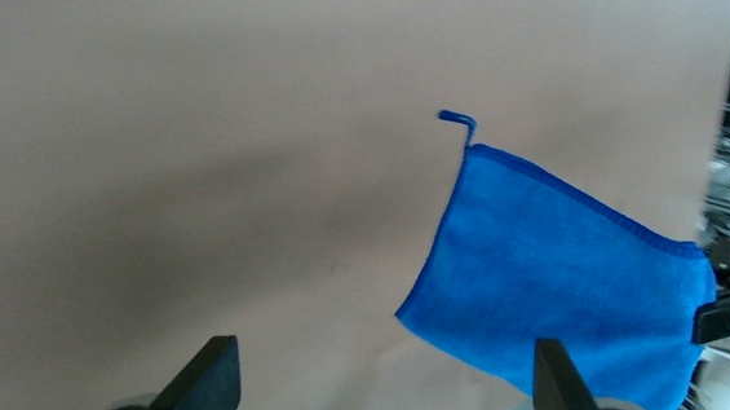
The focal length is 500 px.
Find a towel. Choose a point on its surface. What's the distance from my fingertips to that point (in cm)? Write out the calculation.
Where the fingertips would meet: pixel (386, 368), depth ≈ 16.4 cm
Towel: pixel (532, 260), depth ≈ 32.3 cm
Ahead = object depth - fingertip depth = 32.3 - 16.4 = 15.9 cm
Right of the fingertips ≈ 8.5 cm
Down from the fingertips ≈ -1.0 cm
Straight-line distance = sqrt(ahead^2 + right^2 + down^2) = sqrt(15.9^2 + 8.5^2 + (-1.0)^2) = 18.1 cm
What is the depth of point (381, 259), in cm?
71.7
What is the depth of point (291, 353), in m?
0.649
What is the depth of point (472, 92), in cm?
75.7
